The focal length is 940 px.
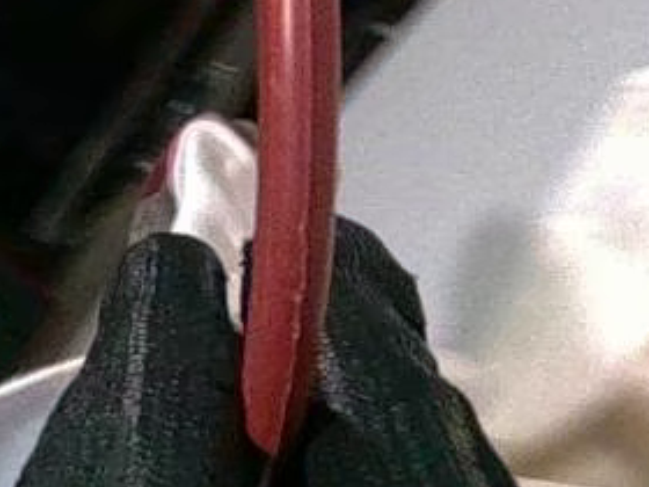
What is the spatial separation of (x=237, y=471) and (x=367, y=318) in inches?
0.65

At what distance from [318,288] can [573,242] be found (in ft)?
1.044

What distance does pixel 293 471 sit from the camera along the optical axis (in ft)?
0.216

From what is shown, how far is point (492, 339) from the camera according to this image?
0.372 m

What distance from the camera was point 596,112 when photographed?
42.5 centimetres

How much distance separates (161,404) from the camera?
0.064m

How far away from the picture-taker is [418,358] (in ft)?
0.235

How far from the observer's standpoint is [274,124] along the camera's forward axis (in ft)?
0.208

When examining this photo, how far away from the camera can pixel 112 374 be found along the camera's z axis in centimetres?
6.7

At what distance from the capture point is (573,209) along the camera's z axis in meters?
0.386

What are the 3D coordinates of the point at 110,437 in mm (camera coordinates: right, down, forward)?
(-15, 13, 62)

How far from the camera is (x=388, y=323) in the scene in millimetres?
74

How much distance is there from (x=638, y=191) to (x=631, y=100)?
0.158 feet

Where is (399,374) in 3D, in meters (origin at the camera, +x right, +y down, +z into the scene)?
(0.005, 0.009, 0.069)

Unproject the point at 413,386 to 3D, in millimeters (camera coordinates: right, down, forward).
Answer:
(6, 10, 68)
